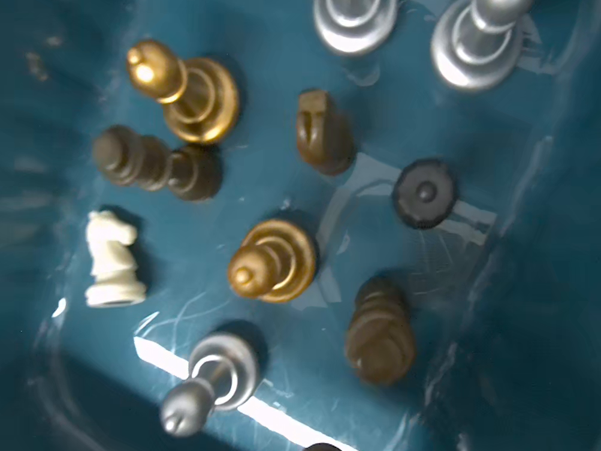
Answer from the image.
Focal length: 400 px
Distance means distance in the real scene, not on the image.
distance point (114, 289) to point (43, 90): 6 centimetres
point (250, 199) depth (from camera): 14 centimetres
measured distance point (163, 125) to point (261, 130): 3 centimetres
distance camera to point (114, 289): 14 centimetres
depth of point (163, 125): 14 centimetres
distance camera to point (313, 173): 13 centimetres
